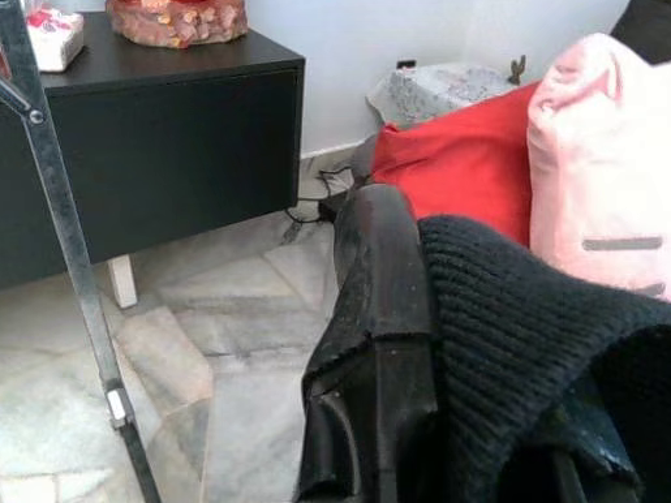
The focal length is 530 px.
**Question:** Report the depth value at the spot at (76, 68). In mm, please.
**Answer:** 892

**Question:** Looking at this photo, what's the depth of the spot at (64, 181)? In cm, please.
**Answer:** 48.5

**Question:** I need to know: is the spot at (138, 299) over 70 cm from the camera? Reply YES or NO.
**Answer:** YES

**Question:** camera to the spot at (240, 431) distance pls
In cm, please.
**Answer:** 99.5

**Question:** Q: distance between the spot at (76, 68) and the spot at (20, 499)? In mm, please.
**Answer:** 711

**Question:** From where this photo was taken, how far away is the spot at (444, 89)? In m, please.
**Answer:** 1.490

